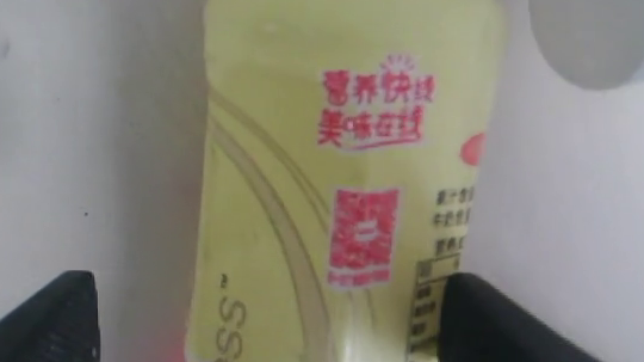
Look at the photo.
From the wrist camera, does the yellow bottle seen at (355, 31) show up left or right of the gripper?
right

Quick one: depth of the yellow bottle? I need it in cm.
10.2 cm

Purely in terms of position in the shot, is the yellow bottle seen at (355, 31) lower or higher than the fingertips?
higher

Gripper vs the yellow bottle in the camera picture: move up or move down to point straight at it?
up

